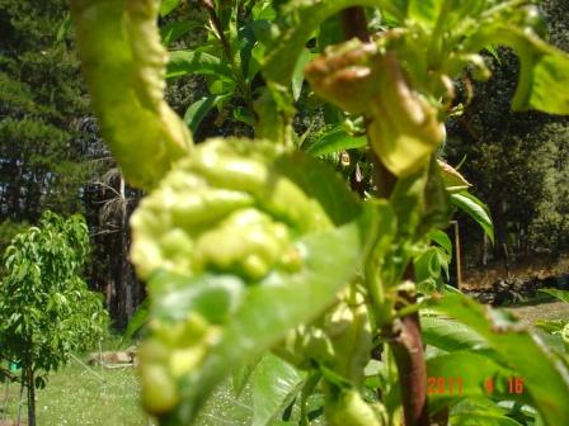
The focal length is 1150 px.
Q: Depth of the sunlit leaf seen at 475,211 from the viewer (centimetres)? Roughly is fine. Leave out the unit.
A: 97
